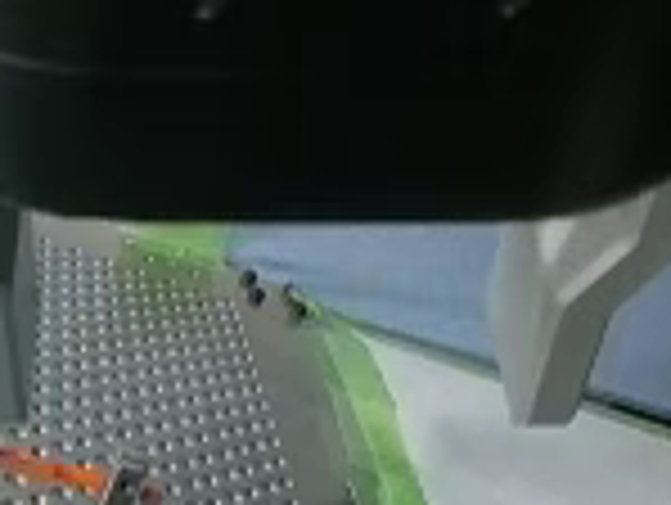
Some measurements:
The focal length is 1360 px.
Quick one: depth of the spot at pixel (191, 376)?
69.8 cm

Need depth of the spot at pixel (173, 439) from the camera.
62.3 cm

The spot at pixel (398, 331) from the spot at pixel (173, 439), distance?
33.7 cm

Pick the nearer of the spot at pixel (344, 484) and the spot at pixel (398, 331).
the spot at pixel (344, 484)

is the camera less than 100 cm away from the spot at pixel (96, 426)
yes

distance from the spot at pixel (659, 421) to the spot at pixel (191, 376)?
42.7 cm

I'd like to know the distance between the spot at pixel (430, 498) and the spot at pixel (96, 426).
18.0 cm

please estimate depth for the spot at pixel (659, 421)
99.7 cm

